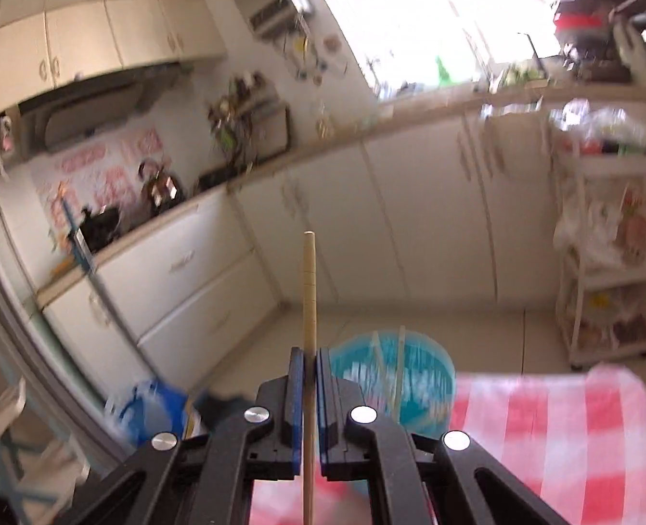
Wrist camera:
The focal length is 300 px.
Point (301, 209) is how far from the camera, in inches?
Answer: Approximately 48.4 inches.
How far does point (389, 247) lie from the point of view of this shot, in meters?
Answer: About 1.110 meters.
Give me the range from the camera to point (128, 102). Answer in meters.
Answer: It's about 1.208 meters away.
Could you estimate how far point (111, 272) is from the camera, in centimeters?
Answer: Approximately 90.7 centimeters.
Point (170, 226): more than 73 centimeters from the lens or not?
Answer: yes
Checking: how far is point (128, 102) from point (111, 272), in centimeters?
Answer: 102.9 centimeters or so.
